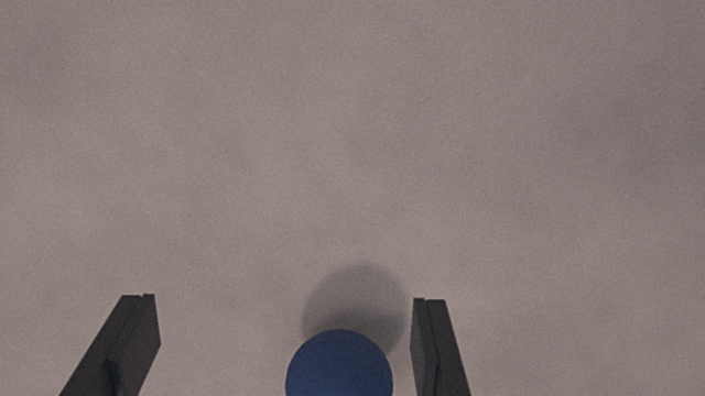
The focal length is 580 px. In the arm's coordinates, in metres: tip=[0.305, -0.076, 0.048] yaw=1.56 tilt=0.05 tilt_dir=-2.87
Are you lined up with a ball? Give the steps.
Ball: at (339, 366)
Going straight down, the gripper lands at: (317, 157)
Error right in the picture ≈ 0.009 m
Error up in the picture ≈ -0.065 m
Picture right, in the arm's axes = (cos(yaw), sin(yaw)) = (cos(1.56), sin(1.56)) = (0.011, 1.000)
Picture up, in the arm's axes = (-sin(yaw), cos(yaw)) = (-1.000, 0.011)
Move = error right × picture right + error up × picture up = 0.009 × (0.011, 1.000) + (-0.065) × (-1.000, 0.011) = (0.065, 0.008) m
New position = tip + move = (0.305, -0.076) + (0.065, 0.008) = (0.370, -0.068) m
Length of the move = √(0.065² + 0.008²) = 0.065 m
Lined up (within 0.02 m)? 0.065 ≥ 0.02, so no
